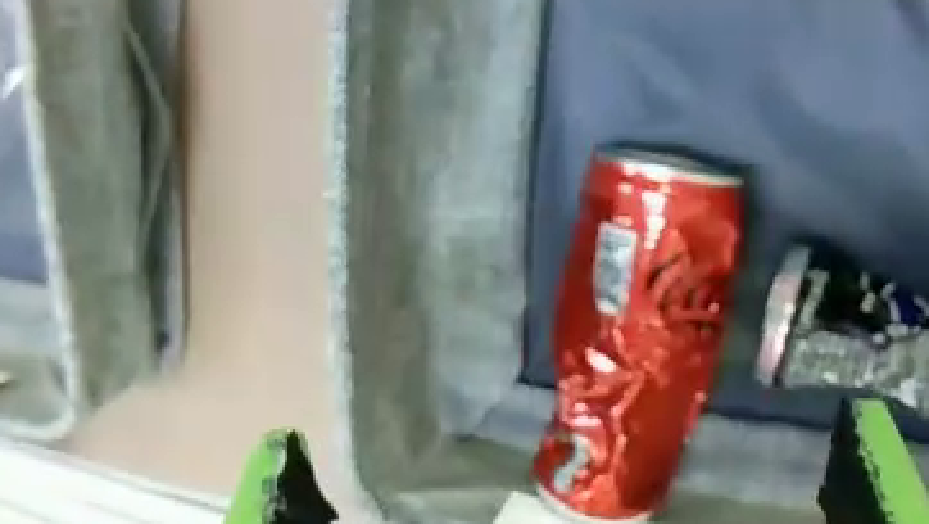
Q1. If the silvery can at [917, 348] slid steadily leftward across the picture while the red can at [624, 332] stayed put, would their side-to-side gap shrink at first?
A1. yes

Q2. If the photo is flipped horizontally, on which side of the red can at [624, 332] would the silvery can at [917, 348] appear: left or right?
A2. left

